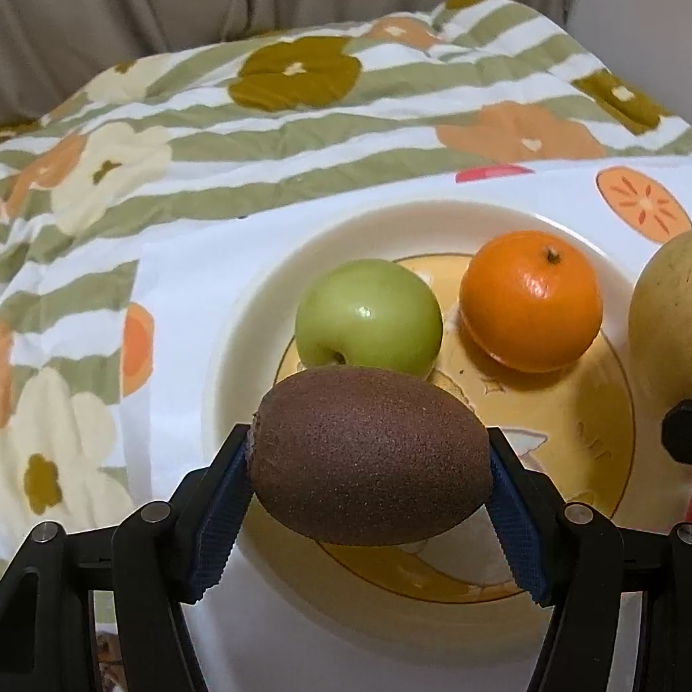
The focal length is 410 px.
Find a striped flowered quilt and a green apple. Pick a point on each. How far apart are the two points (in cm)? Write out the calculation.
Striped flowered quilt: pixel (272, 120), depth ≈ 61.8 cm
Green apple: pixel (369, 316), depth ≈ 13.5 cm
Offset across the image ≈ 38.3 cm
Depth offset = 61.8 − 13.5 = 48.3 cm
Distance = √(offset across the image² + depth offset²) = √(38.3² + 48.3²) = 61.6 cm
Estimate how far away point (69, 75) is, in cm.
77.0
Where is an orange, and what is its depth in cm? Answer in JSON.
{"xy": [530, 300], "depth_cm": 13.7}
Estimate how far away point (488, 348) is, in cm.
15.5
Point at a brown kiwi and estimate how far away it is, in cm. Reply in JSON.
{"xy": [367, 456], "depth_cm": 8.6}
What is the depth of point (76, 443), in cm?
35.8
